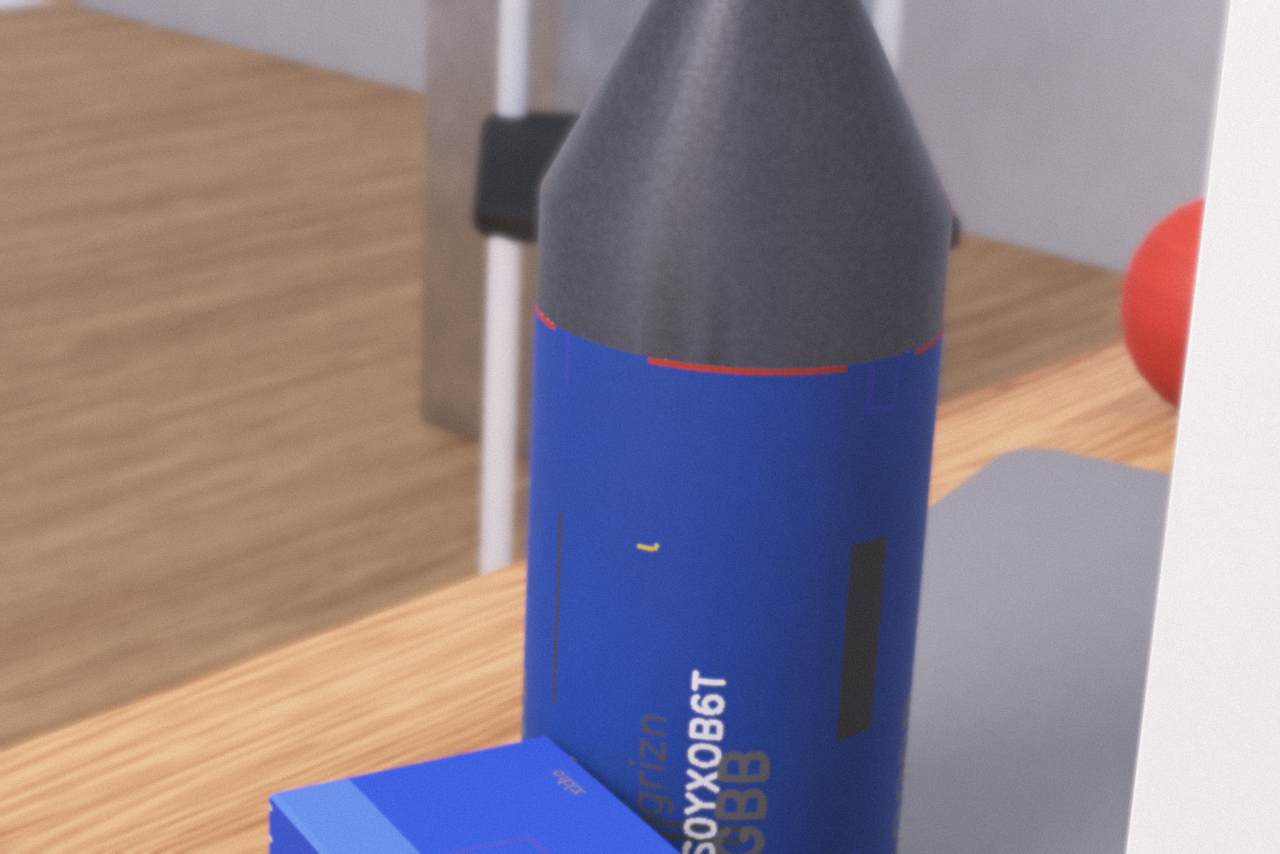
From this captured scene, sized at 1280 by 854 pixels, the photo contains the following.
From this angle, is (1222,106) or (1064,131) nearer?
(1222,106)

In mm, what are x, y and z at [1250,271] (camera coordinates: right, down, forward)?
(59, -15, 243)

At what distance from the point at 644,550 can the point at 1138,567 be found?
22.2 centimetres

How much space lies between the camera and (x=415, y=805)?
0.358 meters

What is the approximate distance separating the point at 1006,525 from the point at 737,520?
0.754ft

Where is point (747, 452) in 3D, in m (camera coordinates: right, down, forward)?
(0.015, 0.004, 0.352)

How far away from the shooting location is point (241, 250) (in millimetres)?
3763

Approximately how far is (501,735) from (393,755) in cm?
2.1

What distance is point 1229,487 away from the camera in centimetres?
25.0

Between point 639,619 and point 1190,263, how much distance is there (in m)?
0.301

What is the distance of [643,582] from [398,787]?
46 mm

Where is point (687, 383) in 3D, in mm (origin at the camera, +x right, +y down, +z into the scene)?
(7, -6, 350)

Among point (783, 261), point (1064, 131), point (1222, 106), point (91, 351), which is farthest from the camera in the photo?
point (1064, 131)

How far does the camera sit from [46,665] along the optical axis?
237.9 cm

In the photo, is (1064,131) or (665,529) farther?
(1064,131)

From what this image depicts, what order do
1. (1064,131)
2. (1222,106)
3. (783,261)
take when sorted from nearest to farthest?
(1222,106) → (783,261) → (1064,131)

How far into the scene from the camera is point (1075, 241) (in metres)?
3.922

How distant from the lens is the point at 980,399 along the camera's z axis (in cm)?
66.1

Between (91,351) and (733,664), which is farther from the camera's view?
(91,351)

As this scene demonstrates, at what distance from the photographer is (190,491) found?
282.2cm

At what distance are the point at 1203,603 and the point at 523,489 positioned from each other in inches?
103.42

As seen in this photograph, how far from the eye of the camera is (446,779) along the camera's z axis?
1.200ft

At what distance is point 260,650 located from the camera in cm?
243.3
